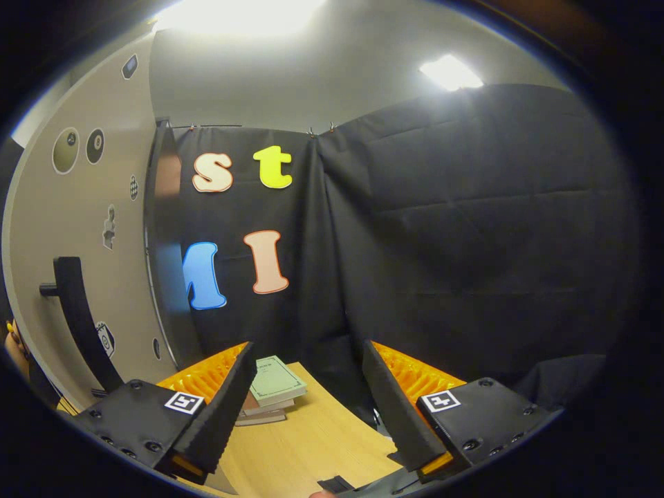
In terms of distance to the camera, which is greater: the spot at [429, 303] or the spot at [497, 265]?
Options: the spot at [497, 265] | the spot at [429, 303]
the spot at [429, 303]
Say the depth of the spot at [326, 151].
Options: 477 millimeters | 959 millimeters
959 millimeters
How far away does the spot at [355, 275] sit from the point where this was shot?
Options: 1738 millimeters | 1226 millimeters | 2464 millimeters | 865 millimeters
865 millimeters
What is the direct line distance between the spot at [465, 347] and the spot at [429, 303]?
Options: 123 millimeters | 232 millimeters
232 millimeters
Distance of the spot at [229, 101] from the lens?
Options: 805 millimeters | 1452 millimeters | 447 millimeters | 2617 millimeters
805 millimeters
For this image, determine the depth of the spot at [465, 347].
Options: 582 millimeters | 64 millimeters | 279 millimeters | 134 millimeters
582 millimeters
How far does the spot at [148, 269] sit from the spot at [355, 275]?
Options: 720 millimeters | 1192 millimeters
720 millimeters
